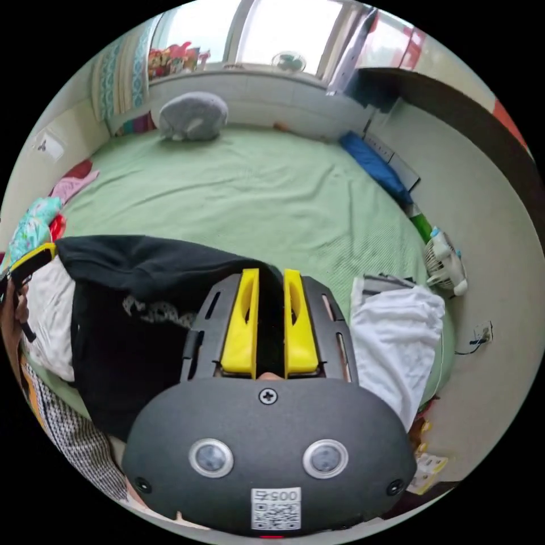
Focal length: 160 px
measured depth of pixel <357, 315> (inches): 10
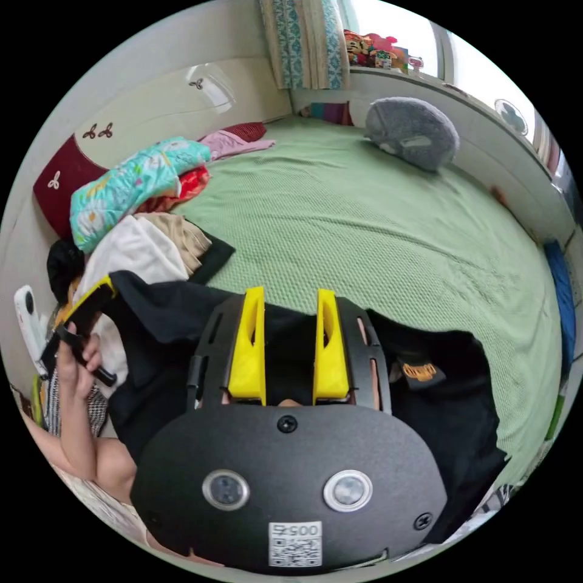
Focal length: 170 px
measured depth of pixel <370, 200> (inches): 12
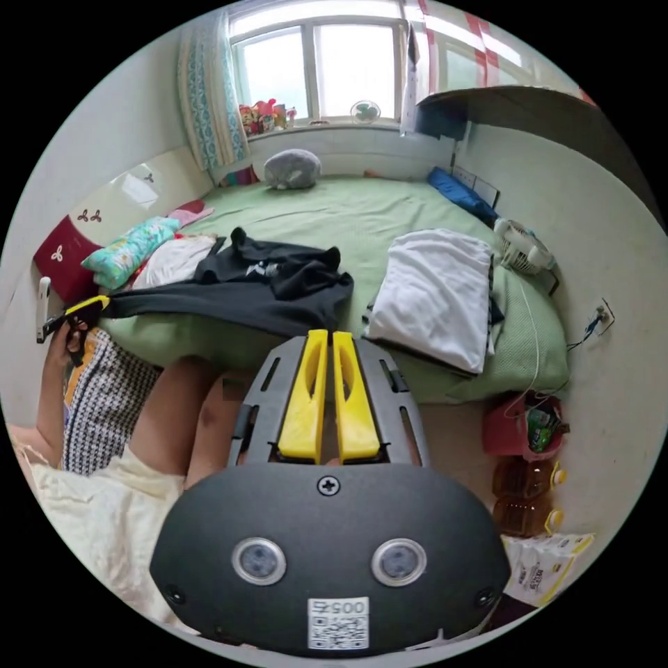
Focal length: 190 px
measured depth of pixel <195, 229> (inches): 31
